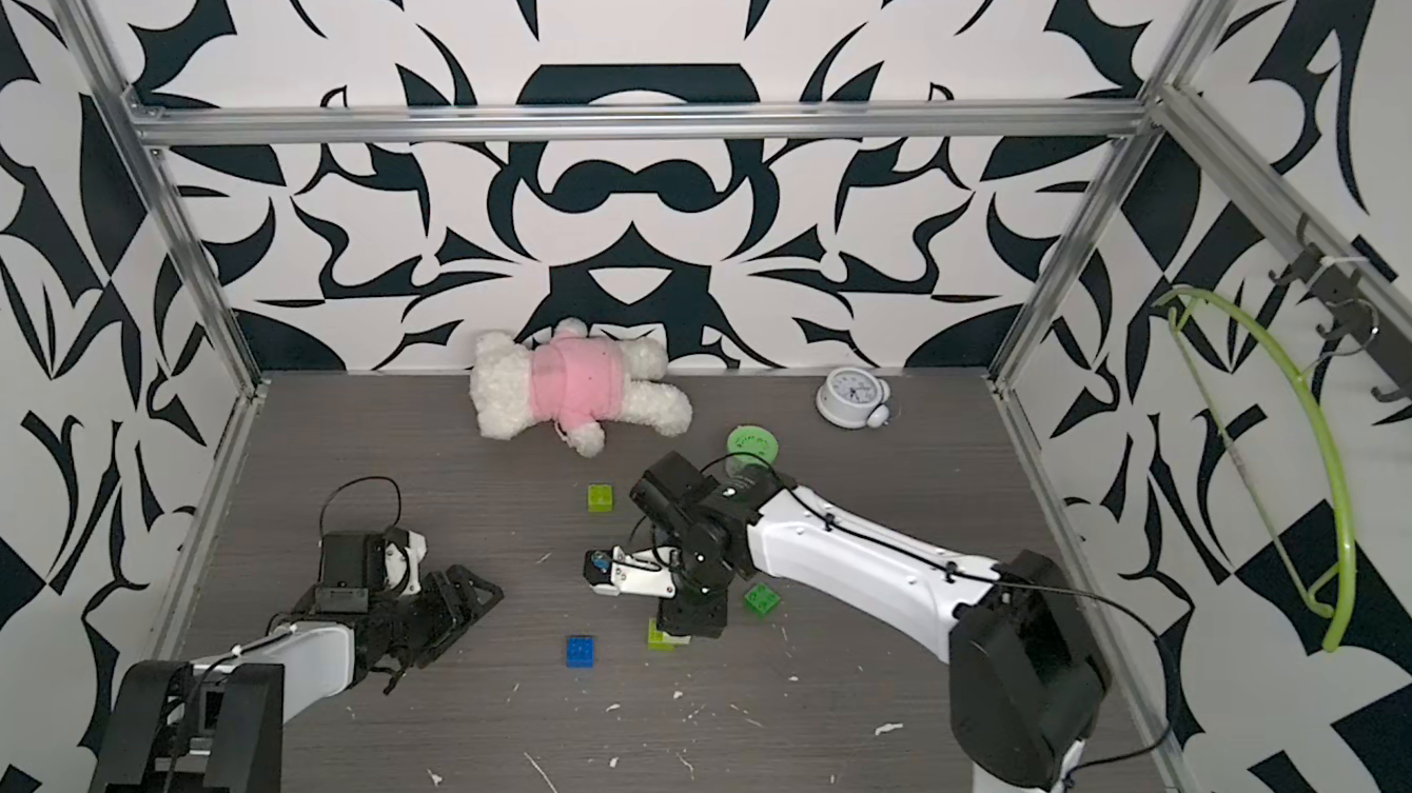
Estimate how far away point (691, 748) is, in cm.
87.5
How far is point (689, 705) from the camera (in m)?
0.91
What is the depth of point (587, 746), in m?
0.88
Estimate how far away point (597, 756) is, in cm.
86.7
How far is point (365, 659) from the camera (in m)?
0.70
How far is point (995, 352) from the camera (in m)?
1.26
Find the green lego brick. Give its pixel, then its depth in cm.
(760, 601), 96.8 cm
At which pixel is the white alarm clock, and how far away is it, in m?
(847, 396), 1.159 m
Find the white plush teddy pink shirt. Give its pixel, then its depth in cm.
(579, 383), 109.6 cm
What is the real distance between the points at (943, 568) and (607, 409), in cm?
63.3
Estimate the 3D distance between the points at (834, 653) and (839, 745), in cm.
10.7
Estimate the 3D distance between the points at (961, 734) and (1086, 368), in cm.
76.4
